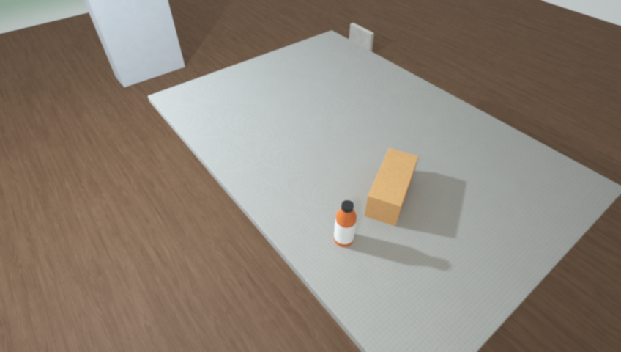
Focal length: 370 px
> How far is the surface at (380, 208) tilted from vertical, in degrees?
0
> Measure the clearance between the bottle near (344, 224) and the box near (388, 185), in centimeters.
8
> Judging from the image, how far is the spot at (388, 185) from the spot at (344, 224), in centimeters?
19
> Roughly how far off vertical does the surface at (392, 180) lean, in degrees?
90
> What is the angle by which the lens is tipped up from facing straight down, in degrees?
44
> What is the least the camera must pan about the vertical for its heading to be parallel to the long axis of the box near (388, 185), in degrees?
23
